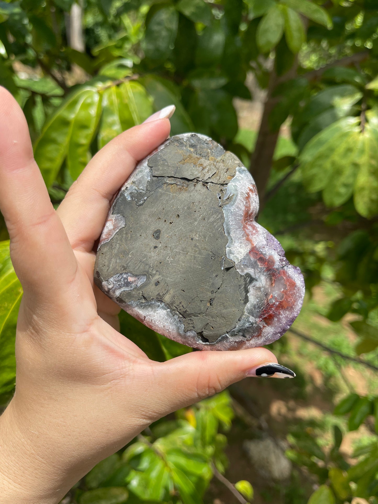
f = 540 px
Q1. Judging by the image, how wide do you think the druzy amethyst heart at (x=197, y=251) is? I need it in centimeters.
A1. Around 9.3 centimeters, I'd say.

